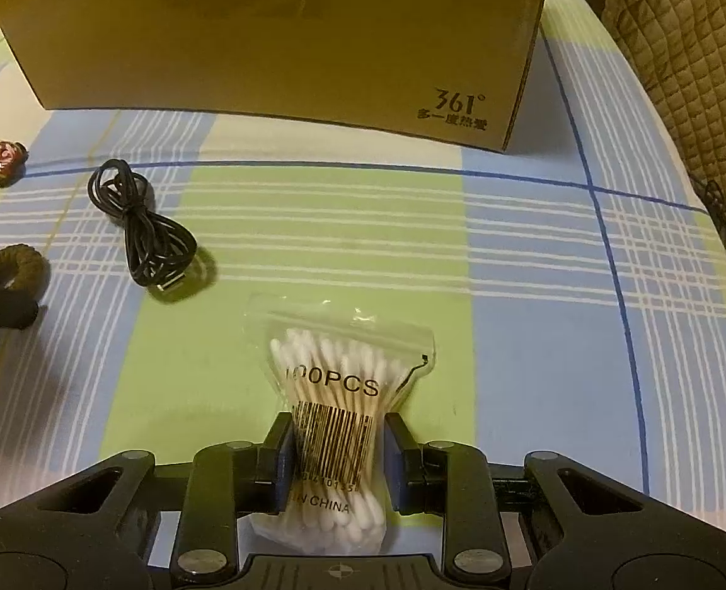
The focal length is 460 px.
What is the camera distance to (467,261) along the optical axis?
0.684ft

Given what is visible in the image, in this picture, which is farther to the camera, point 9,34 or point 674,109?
point 674,109

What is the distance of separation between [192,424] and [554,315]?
0.514 feet

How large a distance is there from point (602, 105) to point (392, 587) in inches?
12.78

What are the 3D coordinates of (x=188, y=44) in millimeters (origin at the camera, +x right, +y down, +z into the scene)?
(-93, -137, 218)

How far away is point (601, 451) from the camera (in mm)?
162

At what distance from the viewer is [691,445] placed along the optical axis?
160 millimetres

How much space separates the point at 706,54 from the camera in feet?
1.535

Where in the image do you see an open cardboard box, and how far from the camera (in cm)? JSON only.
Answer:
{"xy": [266, 16], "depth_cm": 19.7}

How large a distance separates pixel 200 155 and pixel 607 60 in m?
0.318

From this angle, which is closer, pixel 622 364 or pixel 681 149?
pixel 622 364

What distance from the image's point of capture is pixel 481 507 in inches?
2.77

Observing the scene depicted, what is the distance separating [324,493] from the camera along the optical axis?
0.124m

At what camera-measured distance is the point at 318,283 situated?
202 mm

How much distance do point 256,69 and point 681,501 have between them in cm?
29.0

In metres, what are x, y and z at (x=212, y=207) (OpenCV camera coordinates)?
(-0.075, -0.044, 0.225)

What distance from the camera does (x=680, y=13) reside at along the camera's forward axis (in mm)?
416

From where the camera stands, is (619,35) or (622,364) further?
(619,35)
